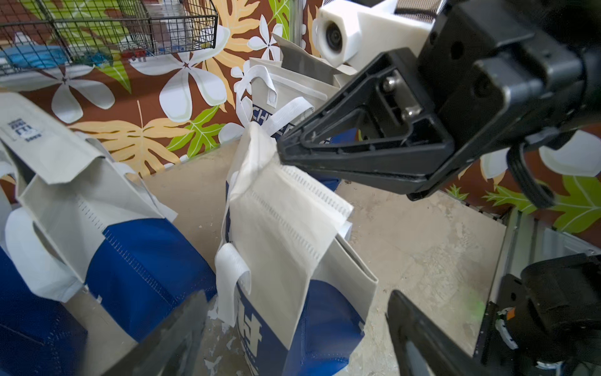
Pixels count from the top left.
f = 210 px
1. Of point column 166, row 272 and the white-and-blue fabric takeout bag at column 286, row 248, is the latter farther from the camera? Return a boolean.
False
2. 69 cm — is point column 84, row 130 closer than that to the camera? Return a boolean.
True
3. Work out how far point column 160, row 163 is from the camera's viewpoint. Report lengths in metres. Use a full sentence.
Along the camera's viewing axis, point column 160, row 163 is 0.599 m out.
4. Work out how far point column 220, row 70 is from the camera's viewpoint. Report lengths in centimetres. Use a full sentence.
In camera coordinates, point column 220, row 70 has a depth of 60.5 cm.
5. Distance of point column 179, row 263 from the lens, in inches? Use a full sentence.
Point column 179, row 263 has a depth from the camera of 10.5 in.
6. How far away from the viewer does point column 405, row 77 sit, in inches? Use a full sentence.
Point column 405, row 77 appears at a camera distance of 4.2 in.
